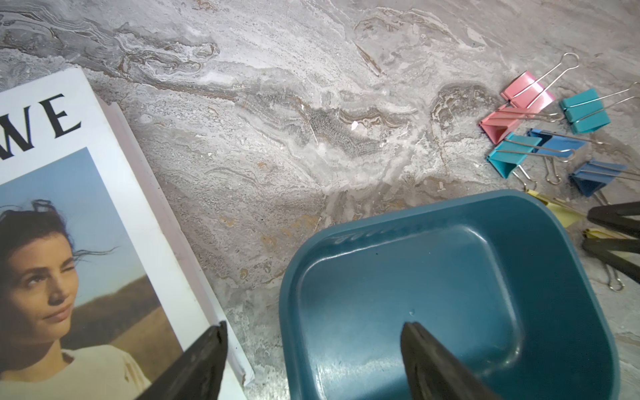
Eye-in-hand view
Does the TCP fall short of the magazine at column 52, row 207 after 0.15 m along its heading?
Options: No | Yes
No
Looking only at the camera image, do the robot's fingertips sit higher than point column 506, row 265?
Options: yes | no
no
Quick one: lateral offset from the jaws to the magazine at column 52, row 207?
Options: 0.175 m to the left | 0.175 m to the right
0.175 m to the left
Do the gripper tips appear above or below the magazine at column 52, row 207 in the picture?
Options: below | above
below
